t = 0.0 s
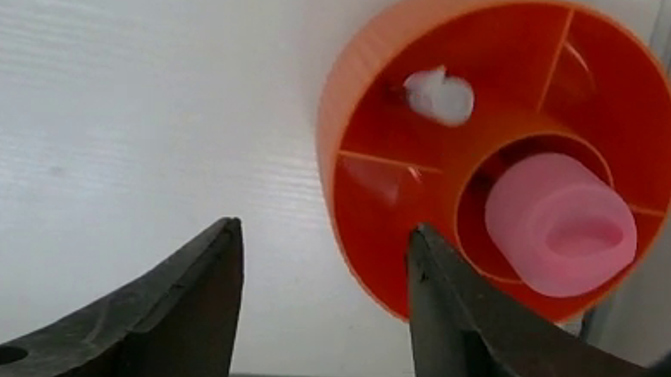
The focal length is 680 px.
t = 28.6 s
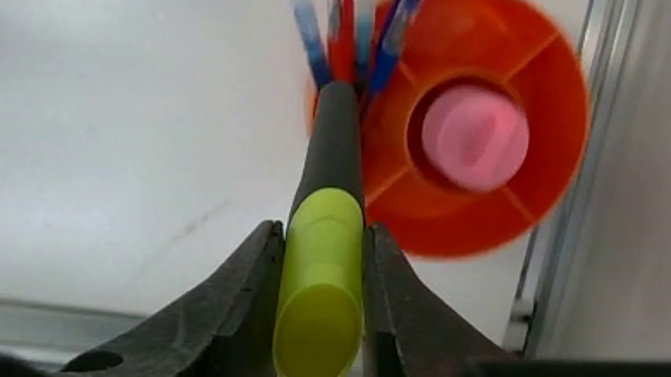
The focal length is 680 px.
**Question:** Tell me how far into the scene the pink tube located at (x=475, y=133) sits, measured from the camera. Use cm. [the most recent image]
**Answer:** It's 29.0 centimetres away.

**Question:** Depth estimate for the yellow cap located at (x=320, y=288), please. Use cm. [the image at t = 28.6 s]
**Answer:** Its depth is about 10.3 centimetres.

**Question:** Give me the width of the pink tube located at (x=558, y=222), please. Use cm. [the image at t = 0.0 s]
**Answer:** I'd say 4.0 centimetres.

